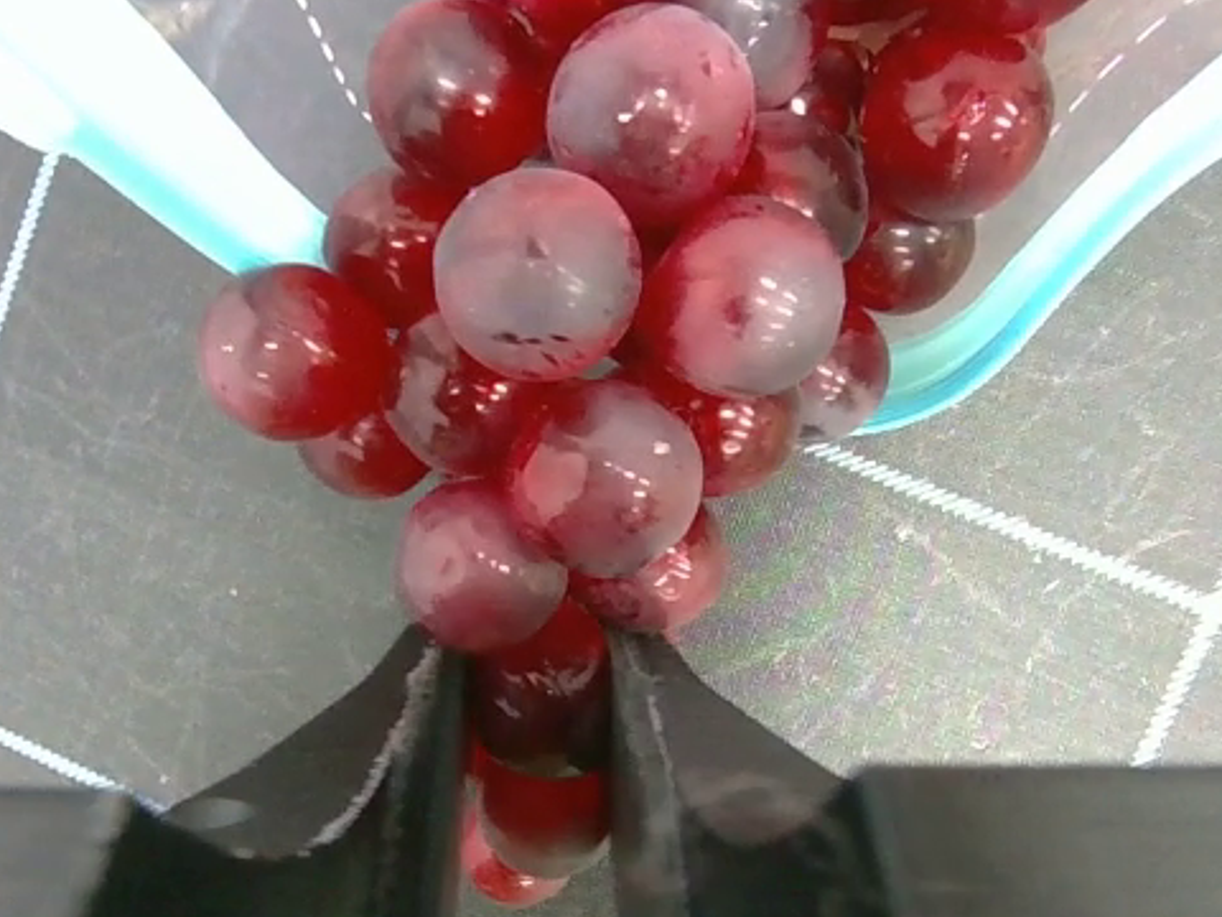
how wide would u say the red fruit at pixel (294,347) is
My estimate is 0.8 in.
